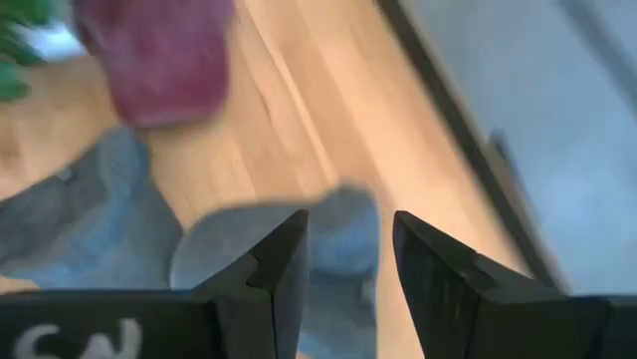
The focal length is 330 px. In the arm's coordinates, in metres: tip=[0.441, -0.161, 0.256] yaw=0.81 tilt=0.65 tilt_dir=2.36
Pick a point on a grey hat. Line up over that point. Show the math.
Grey hat: pixel (328, 239)
Spot straight below the gripper: (322, 263)
Error right in the picture ≈ 0.006 m
Error up in the picture ≈ 0.024 m
Picture right, in the arm's axes = (cos(yaw), sin(yaw)) = (cos(0.81), sin(0.81)) = (0.689, 0.724)
Picture up, in the arm's axes = (-sin(yaw), cos(yaw)) = (-0.724, 0.689)
Move = error right × picture right + error up × picture up = 0.006 × (0.689, 0.724) + 0.024 × (-0.724, 0.689) = (-0.013, 0.021) m
New position = tip + move = (0.441, -0.161) + (-0.013, 0.021) = (0.428, -0.140) m
Length of the move = √((-0.013)² + 0.021²) = 0.025 m
Lined up already (within 0.02 m)? 0.025 ≥ 0.02, so no
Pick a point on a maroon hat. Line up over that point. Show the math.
Maroon hat: pixel (159, 55)
Spot straight below the gripper: (322, 263)
Error right in the picture ≈ -0.183 m
Error up in the picture ≈ 0.221 m
Picture right, in the arm's axes = (cos(yaw), sin(yaw)) = (cos(0.81), sin(0.81)) = (0.689, 0.724)
Picture up, in the arm's axes = (-sin(yaw), cos(yaw)) = (-0.724, 0.689)
Move = error right × picture right + error up × picture up = -0.183 × (0.689, 0.724) + 0.221 × (-0.724, 0.689) = (-0.286, 0.020) m
New position = tip + move = (0.441, -0.161) + (-0.286, 0.020) = (0.155, -0.141) m
Length of the move = √((-0.286)² + 0.020²) = 0.287 m
Lined up already (within 0.02 m)? 0.287 ≥ 0.02, so no
